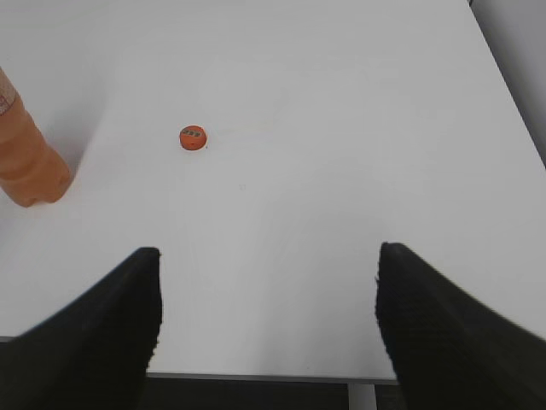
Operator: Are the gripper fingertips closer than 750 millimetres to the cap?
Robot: yes
